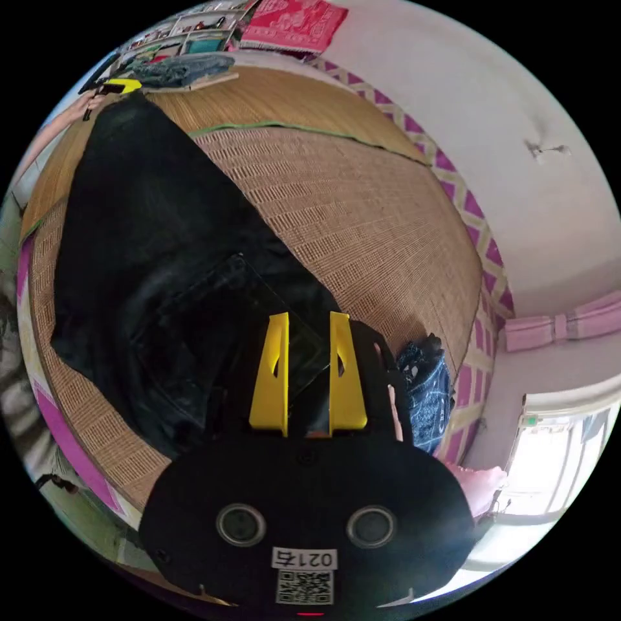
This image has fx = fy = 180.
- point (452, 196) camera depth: 1493 millimetres.
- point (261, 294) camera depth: 316 millimetres.
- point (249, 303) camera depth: 305 millimetres.
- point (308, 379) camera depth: 304 millimetres.
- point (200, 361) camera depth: 248 millimetres.
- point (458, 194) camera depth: 1433 millimetres.
